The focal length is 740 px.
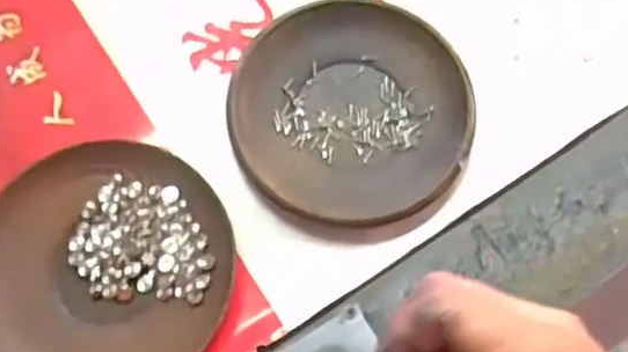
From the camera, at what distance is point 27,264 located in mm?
336

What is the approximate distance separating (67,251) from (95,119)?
0.068m

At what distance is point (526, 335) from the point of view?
0.777ft

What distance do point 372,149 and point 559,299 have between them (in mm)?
111

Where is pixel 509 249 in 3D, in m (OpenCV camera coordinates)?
(0.092, 0.035, 0.346)

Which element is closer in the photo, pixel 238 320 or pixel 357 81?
pixel 238 320

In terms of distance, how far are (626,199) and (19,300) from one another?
11.21 inches

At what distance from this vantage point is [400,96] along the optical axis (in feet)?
1.194

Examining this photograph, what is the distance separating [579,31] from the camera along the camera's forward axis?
385mm

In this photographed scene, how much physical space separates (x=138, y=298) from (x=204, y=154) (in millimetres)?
75

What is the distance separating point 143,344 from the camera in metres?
0.324

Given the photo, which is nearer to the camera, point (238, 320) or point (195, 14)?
point (238, 320)

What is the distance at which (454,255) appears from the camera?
347mm

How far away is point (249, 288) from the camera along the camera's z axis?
0.338 m

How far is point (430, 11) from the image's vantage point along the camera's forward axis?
0.388 meters

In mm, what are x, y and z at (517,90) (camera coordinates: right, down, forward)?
(103, -43, 373)

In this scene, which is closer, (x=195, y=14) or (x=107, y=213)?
(x=107, y=213)

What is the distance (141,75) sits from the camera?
37.5cm

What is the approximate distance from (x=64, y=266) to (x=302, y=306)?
0.109 m

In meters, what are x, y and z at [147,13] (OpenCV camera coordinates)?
(-0.085, -0.083, 0.386)

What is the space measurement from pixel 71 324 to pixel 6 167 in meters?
0.085
